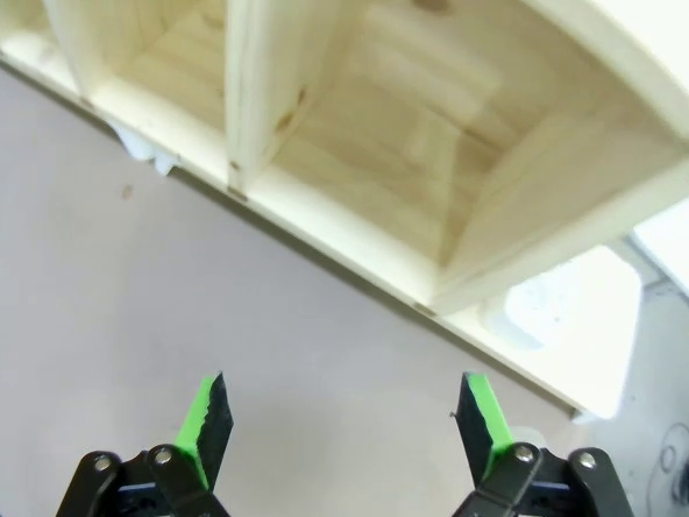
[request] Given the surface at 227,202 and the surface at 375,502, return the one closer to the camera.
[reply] surface at 375,502
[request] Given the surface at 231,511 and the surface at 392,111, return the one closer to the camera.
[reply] surface at 231,511
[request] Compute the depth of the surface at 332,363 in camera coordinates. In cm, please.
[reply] 38.4
